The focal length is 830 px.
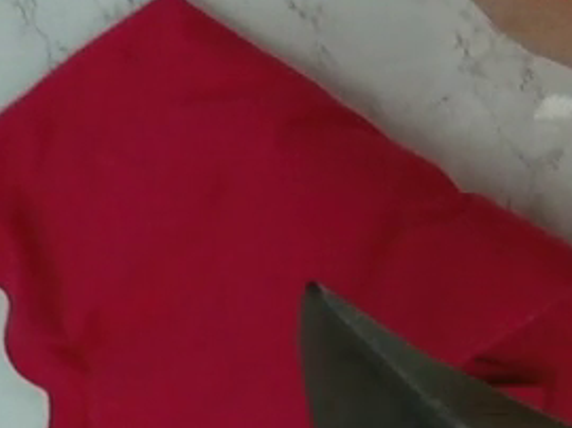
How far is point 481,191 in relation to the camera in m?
0.345

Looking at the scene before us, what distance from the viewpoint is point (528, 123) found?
0.343m

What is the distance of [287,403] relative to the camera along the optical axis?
1.139 feet

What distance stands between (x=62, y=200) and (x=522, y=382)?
203mm

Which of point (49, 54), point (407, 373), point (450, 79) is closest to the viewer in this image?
point (407, 373)

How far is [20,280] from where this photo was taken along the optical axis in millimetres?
361

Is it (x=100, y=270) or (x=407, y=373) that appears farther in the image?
(x=100, y=270)

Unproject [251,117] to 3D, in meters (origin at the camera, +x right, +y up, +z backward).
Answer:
(-0.015, 0.040, -0.347)

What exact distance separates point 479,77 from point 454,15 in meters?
0.027

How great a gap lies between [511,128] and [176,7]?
0.145 meters

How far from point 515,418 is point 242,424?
0.267 meters

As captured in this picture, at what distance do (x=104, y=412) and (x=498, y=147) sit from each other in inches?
7.83

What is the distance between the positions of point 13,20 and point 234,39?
110mm

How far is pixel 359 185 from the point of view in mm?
322

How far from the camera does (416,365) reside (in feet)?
0.357

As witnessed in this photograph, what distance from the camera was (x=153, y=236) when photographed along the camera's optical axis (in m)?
0.359

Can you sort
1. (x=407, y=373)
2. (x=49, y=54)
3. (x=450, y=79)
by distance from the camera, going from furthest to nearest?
1. (x=49, y=54)
2. (x=450, y=79)
3. (x=407, y=373)

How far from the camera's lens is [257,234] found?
0.342 m

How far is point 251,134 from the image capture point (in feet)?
1.135

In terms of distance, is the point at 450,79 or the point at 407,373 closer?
the point at 407,373

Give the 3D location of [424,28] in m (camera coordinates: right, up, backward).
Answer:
(0.055, 0.075, -0.349)

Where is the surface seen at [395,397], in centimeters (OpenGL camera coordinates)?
(1.2, -2.1, -10.1)
